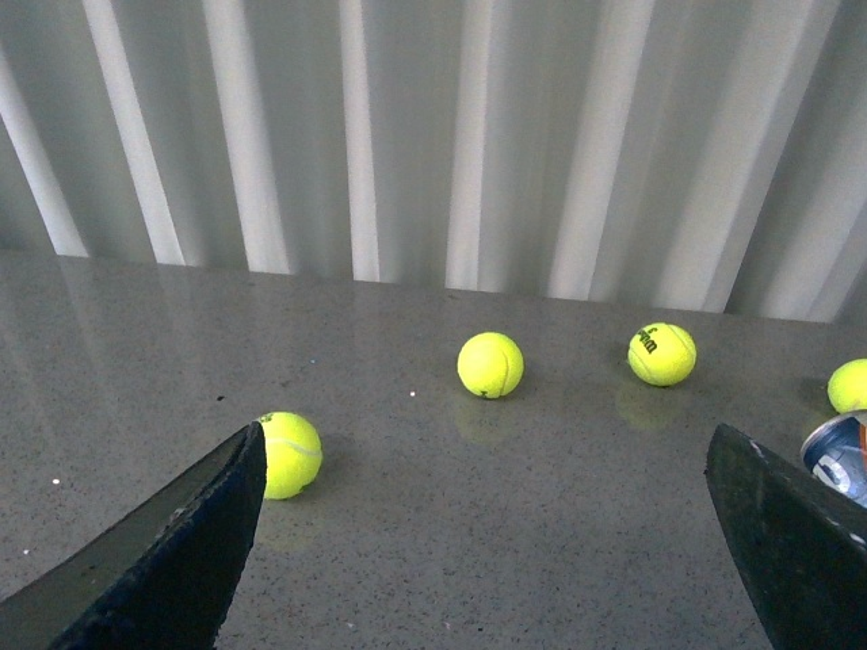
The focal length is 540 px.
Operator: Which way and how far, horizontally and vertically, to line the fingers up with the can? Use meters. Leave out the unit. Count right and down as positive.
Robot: 0.276, 0.191
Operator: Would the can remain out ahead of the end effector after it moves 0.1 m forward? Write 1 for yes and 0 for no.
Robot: 1
